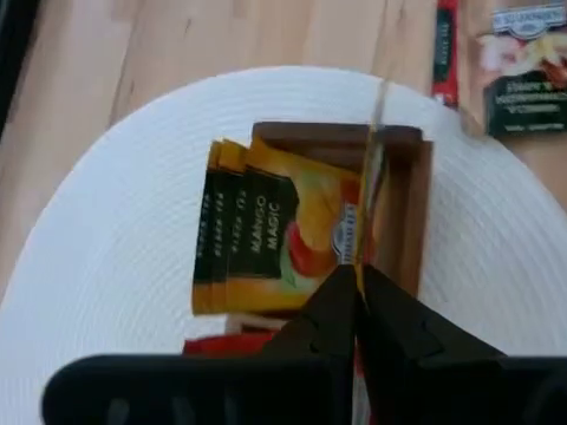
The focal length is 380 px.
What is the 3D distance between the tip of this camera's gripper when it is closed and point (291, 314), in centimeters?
5.6

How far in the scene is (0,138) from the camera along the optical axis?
0.307 m

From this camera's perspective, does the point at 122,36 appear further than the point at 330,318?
Yes

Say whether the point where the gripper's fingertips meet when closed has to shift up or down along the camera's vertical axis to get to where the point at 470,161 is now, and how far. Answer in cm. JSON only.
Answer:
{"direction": "up", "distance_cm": 4.6}

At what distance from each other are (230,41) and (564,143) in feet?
0.659

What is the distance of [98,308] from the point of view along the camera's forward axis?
0.822 feet

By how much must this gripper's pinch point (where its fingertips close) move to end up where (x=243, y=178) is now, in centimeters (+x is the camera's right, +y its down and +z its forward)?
(-3.6, -3.3, 4.4)

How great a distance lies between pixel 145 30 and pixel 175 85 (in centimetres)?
5.2

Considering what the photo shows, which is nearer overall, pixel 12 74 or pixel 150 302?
pixel 150 302

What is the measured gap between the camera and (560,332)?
0.162 metres

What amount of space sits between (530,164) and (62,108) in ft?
1.007

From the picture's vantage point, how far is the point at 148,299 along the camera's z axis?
0.239m

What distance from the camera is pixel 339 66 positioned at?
8.68 inches

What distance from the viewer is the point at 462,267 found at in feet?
0.591

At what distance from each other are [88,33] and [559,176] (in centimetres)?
32.1

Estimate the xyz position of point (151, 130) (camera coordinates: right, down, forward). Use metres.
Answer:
(-0.084, -0.053, 0.257)

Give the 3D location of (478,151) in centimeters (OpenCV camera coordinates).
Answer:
(9.9, -3.1, 18.5)

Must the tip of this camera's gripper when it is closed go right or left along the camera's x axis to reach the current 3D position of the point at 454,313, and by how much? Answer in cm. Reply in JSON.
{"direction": "right", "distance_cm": 6.2}

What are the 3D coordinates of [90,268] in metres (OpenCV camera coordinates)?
(-0.123, 0.036, 0.257)

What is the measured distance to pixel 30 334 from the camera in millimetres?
267

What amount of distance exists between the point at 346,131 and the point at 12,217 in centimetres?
26.0

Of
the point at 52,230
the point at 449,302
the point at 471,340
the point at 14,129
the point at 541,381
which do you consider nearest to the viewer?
the point at 541,381

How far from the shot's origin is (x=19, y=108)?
1.000ft

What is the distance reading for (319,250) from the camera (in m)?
0.162

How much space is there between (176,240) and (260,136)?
10.8cm

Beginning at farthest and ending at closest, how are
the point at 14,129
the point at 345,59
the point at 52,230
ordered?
the point at 14,129 > the point at 52,230 > the point at 345,59

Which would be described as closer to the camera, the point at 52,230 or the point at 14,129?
the point at 52,230
